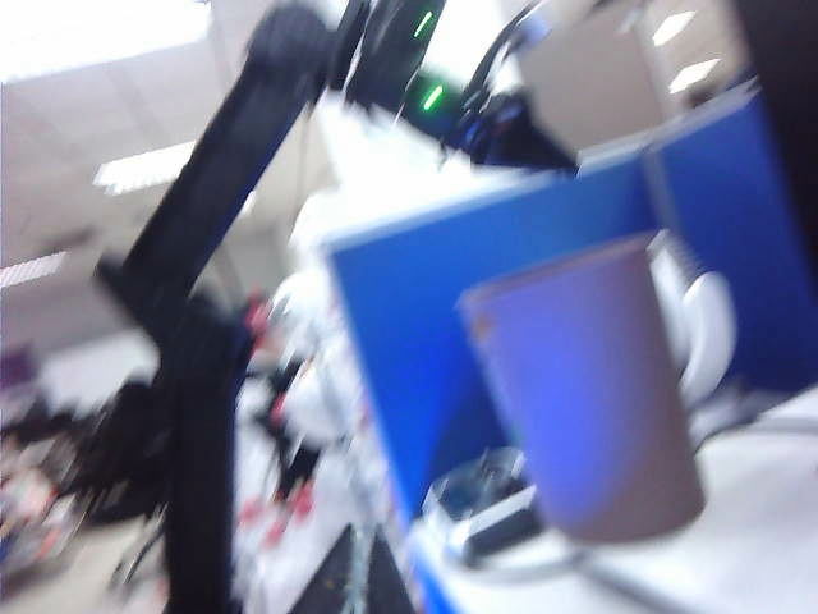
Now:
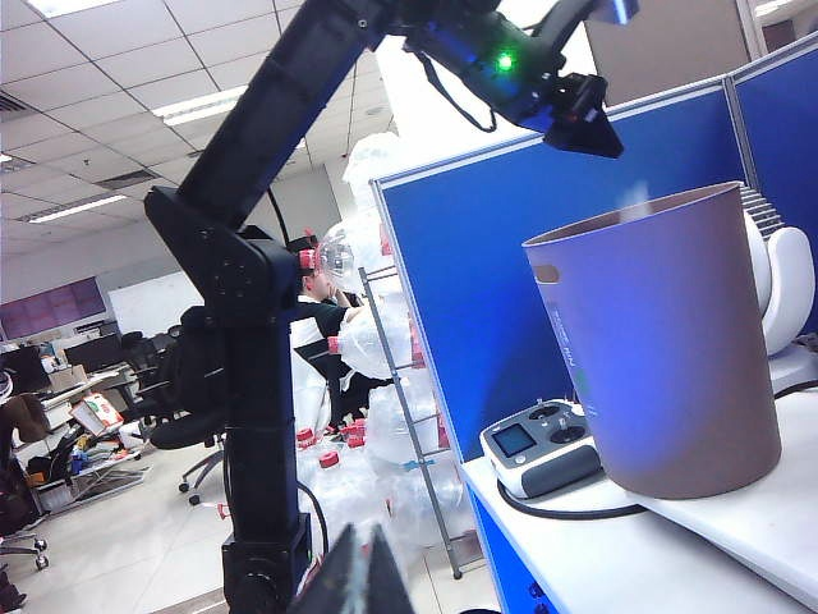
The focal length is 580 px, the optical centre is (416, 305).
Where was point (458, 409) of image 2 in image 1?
[405, 468]
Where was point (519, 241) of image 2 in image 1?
[455, 298]
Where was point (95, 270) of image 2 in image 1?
[31, 332]
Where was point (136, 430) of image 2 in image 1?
[71, 504]
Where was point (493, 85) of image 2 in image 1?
moved
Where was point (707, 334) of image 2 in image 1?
[630, 382]
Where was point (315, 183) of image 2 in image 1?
[262, 242]
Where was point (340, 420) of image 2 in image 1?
[290, 486]
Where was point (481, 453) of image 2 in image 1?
[428, 512]
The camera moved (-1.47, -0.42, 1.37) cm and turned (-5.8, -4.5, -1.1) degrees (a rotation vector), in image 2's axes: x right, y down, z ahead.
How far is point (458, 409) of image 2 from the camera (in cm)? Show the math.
Same point in image 1: (405, 468)
Lens distortion: small
With the camera's turn undone = (405, 468) rotated by (5.8, 4.5, 1.1) degrees = (448, 407)
Parallax in x = 448 − 458 = -10 px
Pixels from centre = 448 − 416 = 32 px
Depth = (focal length × move right − pixels from centre × move ahead) ÷ parallax = (580 × (-1.47) − 32 × 1.37) ÷ (-10) = (-852.6 − 43.84) ÷ (-10) = -896.44 ÷ (-10) = 89.6 cm
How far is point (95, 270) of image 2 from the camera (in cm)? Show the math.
Same point in image 1: (31, 332)
Lens distortion: small
With the camera's turn undone = (31, 332) rotated by (5.8, 4.5, 1.1) degrees = (93, 267)
Parallax in y = 267 − 270 = -3 px, too small to triangulate
Depth ≈ 570.7 cm
